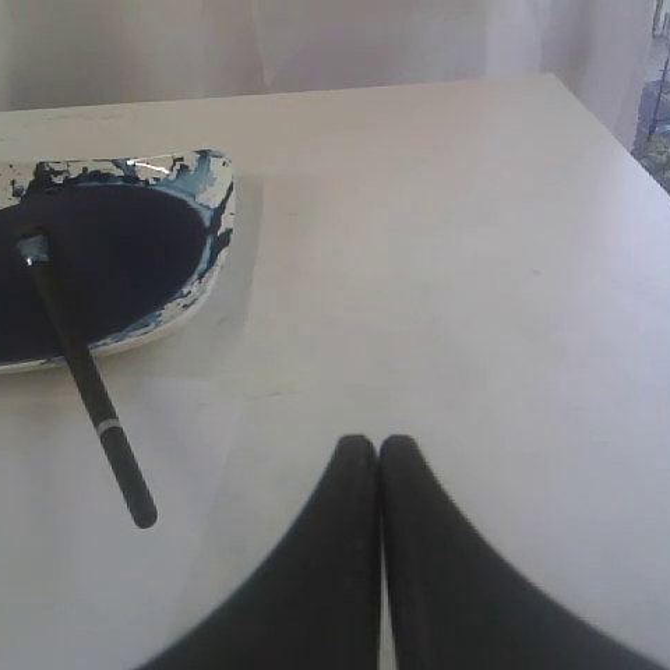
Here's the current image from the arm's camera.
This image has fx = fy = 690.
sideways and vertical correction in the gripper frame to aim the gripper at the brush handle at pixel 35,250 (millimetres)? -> left by 209 millimetres, down by 49 millimetres
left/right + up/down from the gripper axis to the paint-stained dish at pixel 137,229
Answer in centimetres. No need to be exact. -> left by 15 centimetres, down by 4 centimetres
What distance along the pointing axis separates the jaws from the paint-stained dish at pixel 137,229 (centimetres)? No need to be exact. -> around 36 centimetres
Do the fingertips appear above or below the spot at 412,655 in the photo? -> above
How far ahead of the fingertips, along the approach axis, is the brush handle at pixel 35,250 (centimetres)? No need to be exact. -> around 33 centimetres
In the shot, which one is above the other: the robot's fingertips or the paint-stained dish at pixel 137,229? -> the paint-stained dish at pixel 137,229
